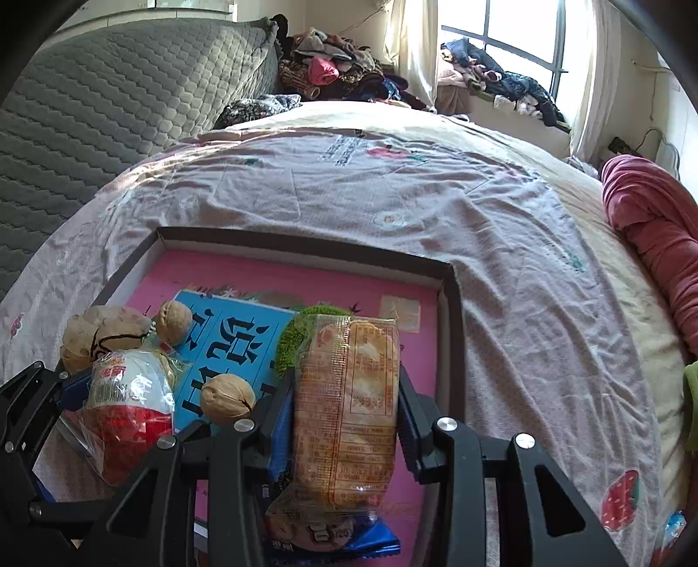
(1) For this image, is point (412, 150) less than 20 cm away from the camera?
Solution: no
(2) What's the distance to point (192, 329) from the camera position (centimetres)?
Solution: 19.1 cm
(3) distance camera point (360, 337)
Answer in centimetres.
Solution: 11.0 cm
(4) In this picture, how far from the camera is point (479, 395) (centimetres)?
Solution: 16.4 cm
